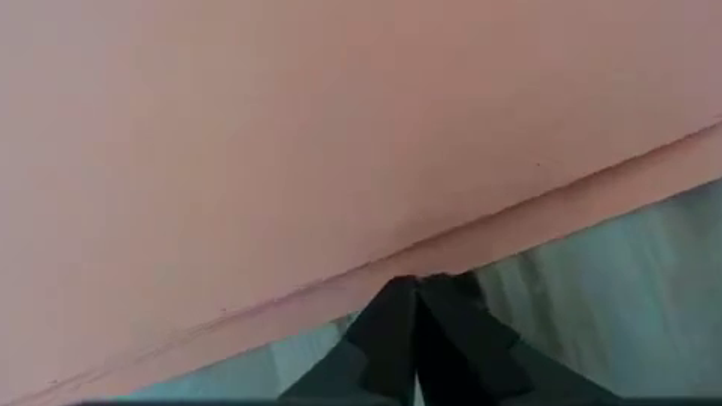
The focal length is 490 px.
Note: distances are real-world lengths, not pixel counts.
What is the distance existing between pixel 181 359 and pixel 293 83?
0.237 ft

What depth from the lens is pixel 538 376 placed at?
62 mm

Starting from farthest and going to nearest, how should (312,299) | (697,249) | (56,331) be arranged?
(56,331)
(312,299)
(697,249)

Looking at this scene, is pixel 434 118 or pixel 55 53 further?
pixel 55 53

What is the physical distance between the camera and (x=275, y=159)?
0.375ft

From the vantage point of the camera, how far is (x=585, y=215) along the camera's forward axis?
0.094 metres

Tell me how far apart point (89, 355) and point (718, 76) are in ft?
0.512

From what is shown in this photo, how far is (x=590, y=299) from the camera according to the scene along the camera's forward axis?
0.092 metres

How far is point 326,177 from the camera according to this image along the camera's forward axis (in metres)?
0.110

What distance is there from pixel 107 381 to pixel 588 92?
0.437 feet

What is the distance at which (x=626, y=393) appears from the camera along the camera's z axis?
0.090m

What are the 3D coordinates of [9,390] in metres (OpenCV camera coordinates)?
(-0.098, 0.052, 0.135)

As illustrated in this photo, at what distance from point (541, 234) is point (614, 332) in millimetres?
23

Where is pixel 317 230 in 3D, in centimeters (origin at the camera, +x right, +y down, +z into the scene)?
(-1.0, 0.6, 11.1)

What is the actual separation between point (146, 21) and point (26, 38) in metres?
0.041

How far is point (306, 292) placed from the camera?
11.1 centimetres

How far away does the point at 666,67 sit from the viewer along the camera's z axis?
0.299 ft

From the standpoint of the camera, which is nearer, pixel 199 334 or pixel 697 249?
pixel 697 249

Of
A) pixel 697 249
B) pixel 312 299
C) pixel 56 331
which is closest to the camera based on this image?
pixel 697 249

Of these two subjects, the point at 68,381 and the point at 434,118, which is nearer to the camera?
the point at 434,118

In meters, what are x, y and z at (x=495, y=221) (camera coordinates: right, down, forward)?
(0.027, 0.004, 0.099)

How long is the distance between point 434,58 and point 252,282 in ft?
0.214

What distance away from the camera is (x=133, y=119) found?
0.127 meters
